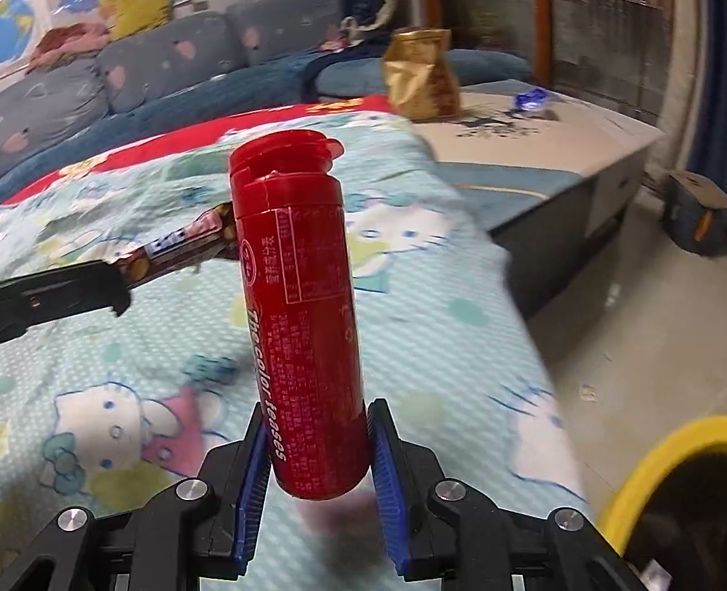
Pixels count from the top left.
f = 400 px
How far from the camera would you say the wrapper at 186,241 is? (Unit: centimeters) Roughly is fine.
Roughly 16 cm.
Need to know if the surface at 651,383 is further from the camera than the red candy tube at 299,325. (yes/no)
Yes.
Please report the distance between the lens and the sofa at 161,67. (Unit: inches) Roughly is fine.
Roughly 78 in.
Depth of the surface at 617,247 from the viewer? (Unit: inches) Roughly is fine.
Roughly 48 in.
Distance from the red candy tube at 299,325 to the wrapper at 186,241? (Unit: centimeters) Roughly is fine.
Roughly 10 cm.
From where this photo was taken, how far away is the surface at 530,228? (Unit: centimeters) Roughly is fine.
Roughly 63 cm.
